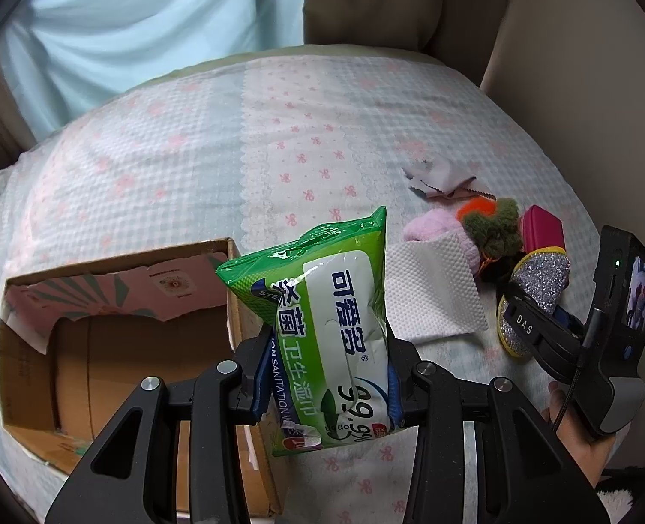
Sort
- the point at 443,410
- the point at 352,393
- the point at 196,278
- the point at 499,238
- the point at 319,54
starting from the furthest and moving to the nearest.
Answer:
the point at 319,54 > the point at 499,238 > the point at 196,278 > the point at 352,393 > the point at 443,410

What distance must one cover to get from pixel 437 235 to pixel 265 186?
20.0 centimetres

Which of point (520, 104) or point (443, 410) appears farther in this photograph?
point (520, 104)

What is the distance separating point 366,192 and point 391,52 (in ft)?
1.77

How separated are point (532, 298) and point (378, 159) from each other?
0.25m

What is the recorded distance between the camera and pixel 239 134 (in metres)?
0.34

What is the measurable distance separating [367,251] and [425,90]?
50.0 centimetres

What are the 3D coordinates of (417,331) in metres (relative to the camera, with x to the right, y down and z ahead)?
(0.085, 0.063, 0.222)

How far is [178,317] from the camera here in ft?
0.73

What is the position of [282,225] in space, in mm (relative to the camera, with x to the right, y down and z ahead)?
(-43, -39, 280)

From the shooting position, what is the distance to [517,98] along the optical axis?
1.592ft

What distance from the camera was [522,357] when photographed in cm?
20.6

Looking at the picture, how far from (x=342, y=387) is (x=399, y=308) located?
174 mm

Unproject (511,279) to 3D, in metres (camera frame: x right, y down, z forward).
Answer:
(0.179, 0.019, 0.204)

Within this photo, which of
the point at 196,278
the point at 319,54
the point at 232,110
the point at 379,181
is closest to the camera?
the point at 196,278

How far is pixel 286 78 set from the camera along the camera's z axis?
415 millimetres

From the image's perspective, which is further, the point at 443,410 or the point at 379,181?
the point at 379,181

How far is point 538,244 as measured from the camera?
0.23 m

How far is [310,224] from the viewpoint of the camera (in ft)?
0.92

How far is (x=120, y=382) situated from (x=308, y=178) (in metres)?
0.32

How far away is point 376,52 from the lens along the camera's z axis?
0.50m

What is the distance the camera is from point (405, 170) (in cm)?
30.6

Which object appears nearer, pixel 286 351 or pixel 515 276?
pixel 286 351
